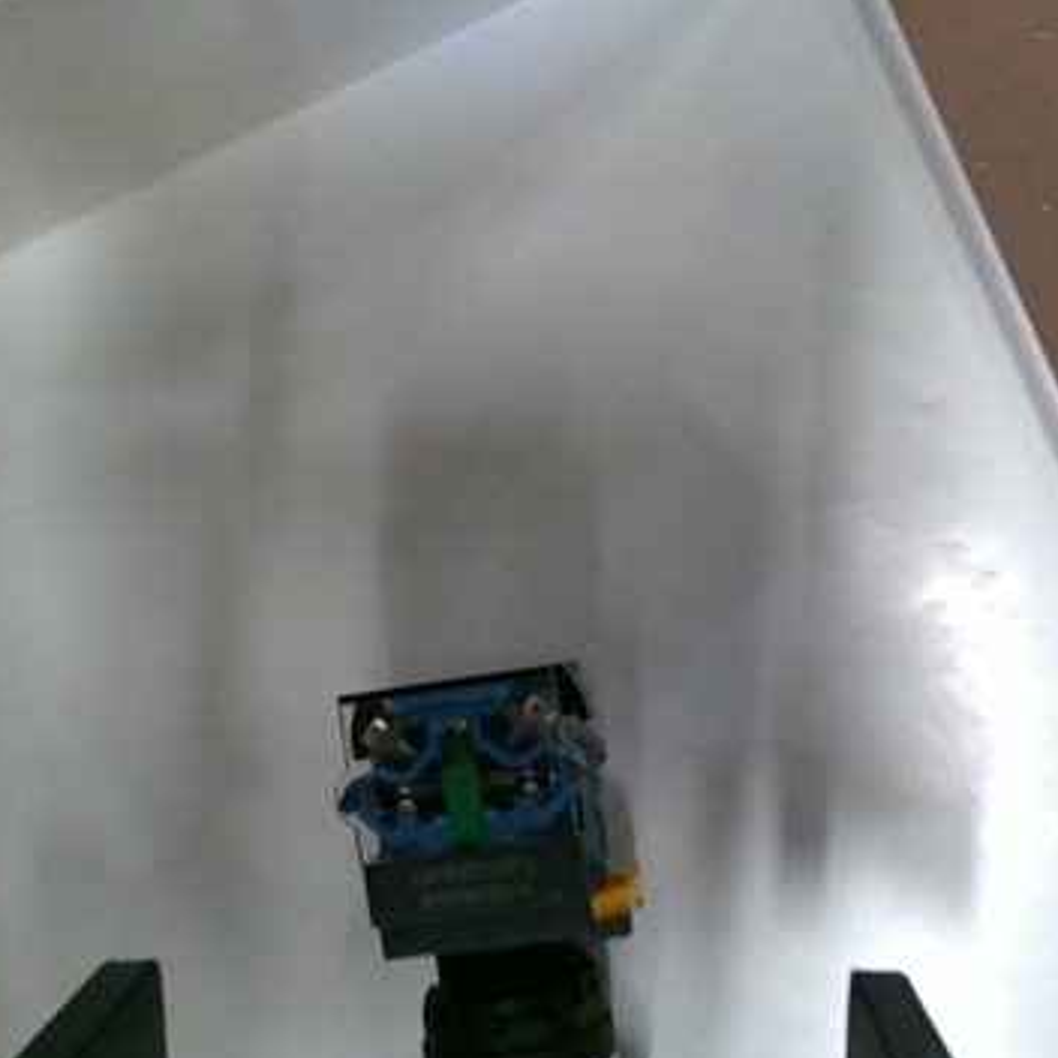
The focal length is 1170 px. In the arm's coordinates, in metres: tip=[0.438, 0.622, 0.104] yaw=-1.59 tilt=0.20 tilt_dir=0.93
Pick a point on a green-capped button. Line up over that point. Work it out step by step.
Green-capped button: at (482, 858)
Where the gripper would land: (521, 991)
Offset right in the image: about -0.005 m
Offset up in the image: about 0.020 m
Image right, in the arm's axes = (cos(yaw), sin(yaw)) = (cos(-1.59), sin(-1.59)) = (-0.019, -1.000)
Image up, in the arm's axes = (-sin(yaw), cos(yaw)) = (1.000, -0.019)
Move = offset right * image right + offset up * image up = -0.005 * (-0.019, -1.000) + 0.020 * (1.000, -0.019) = (0.020, 0.005) m
Goal = tip + move = (0.438, 0.622) + (0.020, 0.005) = (0.458, 0.627) m
Length of the move = sqrt(0.020^2 + 0.005^2) = 0.021 m
Lined up before moving (within 0.02 m)? 0.021 >= 0.02, so no
